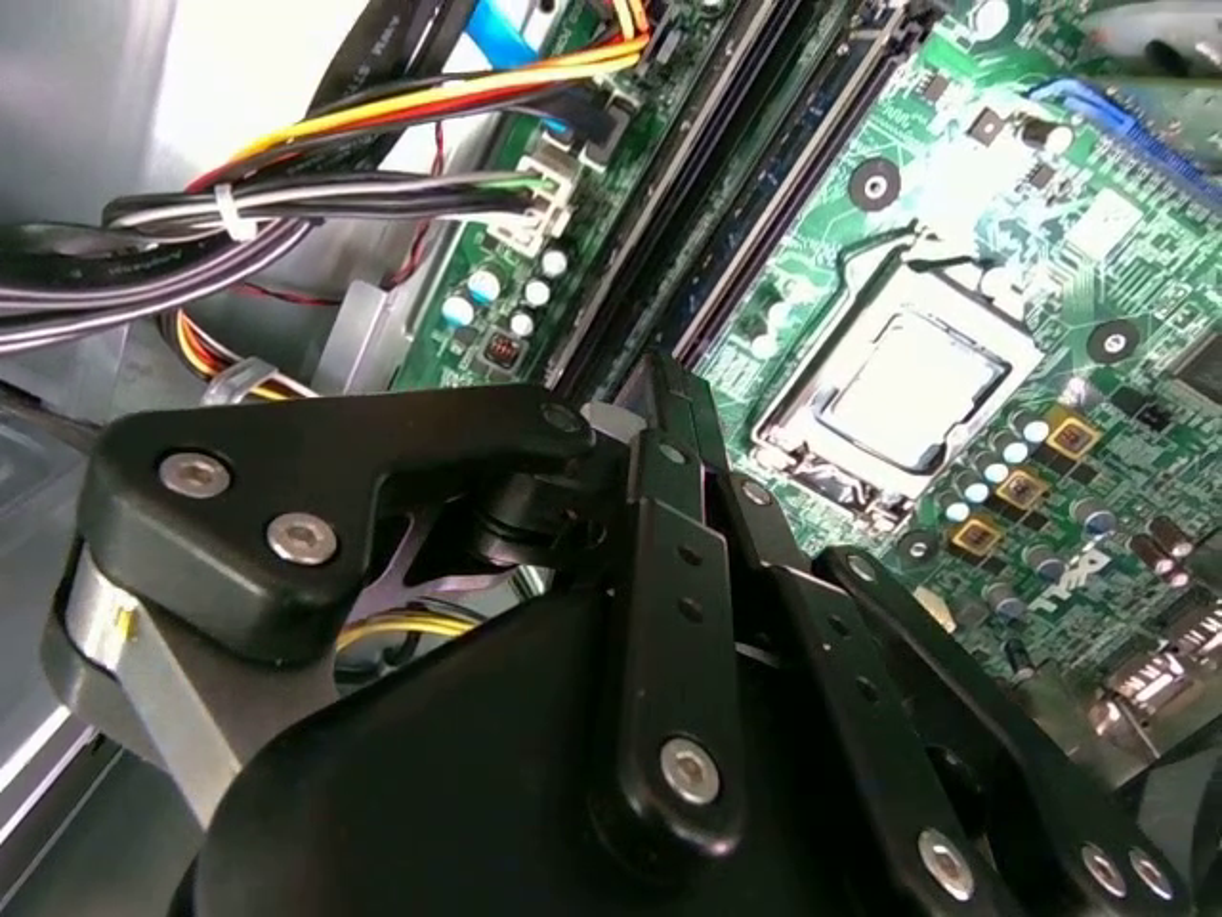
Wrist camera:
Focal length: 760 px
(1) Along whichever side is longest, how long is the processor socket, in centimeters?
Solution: 7.2
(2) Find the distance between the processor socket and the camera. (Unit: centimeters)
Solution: 19.0
